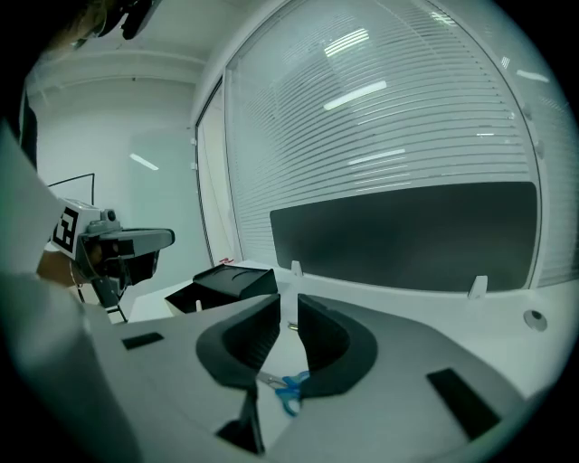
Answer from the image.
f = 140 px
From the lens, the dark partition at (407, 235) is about 0.245 m away.
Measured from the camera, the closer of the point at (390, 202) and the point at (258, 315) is the point at (258, 315).
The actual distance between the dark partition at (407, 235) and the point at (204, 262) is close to 1.819 m.
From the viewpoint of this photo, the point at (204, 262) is 1.475 m away.
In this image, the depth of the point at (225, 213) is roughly 1.887 m.
